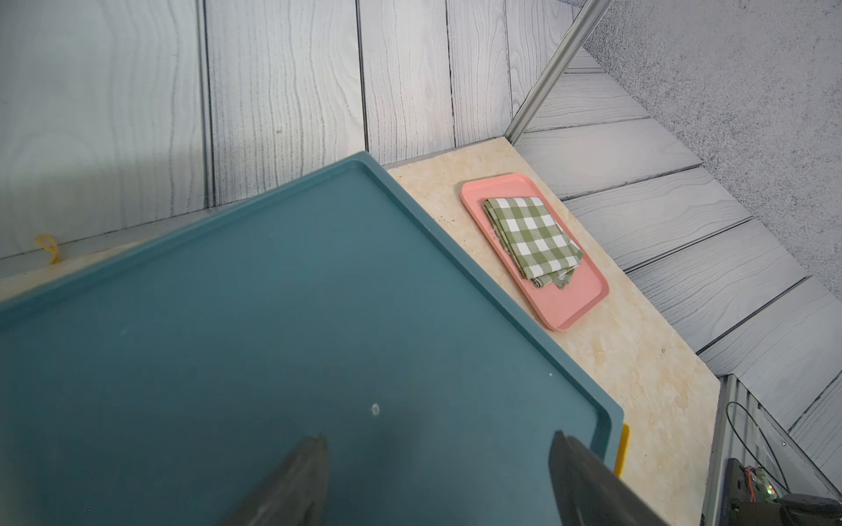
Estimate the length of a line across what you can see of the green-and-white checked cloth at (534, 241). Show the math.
Actual size: about 19.3 cm
Edges: (500, 198), (568, 283)
Apparent size = sqrt((568 - 500)^2 + (283 - 198)^2) = 109 px
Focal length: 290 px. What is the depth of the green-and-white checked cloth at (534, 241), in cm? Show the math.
Distance = focal length * actual size / apparent size = 290 * 19.3 / 109 = 51.3 cm
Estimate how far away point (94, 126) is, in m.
0.24
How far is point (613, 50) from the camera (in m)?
0.58
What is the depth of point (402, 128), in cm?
49.8
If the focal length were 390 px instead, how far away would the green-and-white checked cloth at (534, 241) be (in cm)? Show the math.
Distance = focal length * actual size / apparent size = 390 * 19.3 / 109 = 69.1 cm
